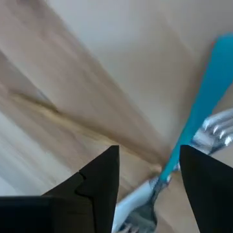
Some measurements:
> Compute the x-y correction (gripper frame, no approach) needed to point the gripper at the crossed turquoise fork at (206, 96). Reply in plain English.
You'd go 3 centimetres right and 3 centimetres up.
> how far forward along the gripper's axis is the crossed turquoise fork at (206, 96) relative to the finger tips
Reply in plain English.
2 centimetres or so.
